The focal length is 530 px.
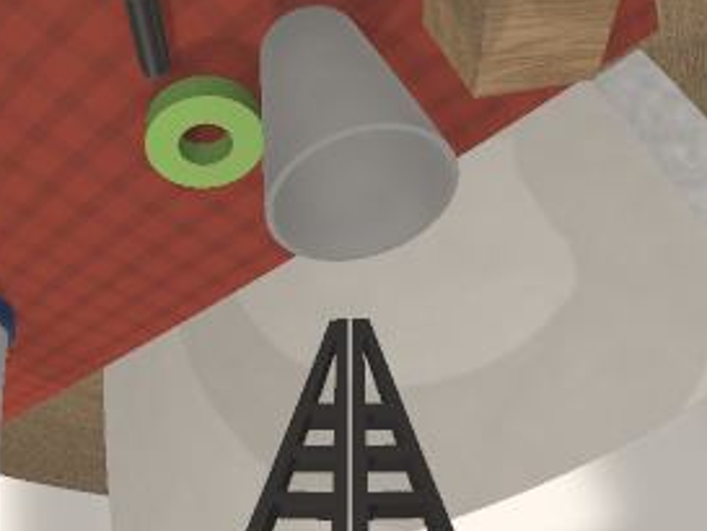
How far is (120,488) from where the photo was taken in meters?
0.85

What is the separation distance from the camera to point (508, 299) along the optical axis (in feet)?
2.05

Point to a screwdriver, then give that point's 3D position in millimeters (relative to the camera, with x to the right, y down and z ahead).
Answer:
(141, 1), at (-99, -120, 212)

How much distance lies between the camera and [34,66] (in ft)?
0.77

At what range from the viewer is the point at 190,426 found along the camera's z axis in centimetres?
81.8

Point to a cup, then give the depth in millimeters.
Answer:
[350, 174], 268 millimeters

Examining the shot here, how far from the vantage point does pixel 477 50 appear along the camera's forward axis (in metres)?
0.22

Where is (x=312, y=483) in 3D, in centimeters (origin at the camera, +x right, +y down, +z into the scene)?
(-5.2, 29.0, 66.9)

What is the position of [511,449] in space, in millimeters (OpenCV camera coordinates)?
(174, 208, 557)

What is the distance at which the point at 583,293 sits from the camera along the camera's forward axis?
0.58m

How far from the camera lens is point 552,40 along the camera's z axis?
220 mm

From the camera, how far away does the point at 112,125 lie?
283 mm

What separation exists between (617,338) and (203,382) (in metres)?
0.62

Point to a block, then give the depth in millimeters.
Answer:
[516,9], 201 millimeters
